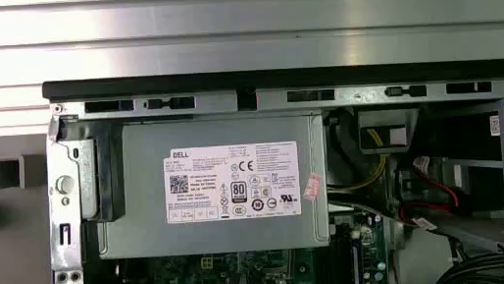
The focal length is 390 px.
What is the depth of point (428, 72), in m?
0.216
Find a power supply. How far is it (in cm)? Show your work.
Position in the image: (210, 185)
Endpoints: (123, 190), (324, 178)
Size in pixels = sqrt((324 - 123)^2 + (190 - 178)^2) = 201 px
True size: about 11.6 cm
Distance = focal length * true size / size in pixels = 390 * 11.6 / 201 = 22.5 cm
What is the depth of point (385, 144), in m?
0.234
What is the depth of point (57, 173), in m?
0.208
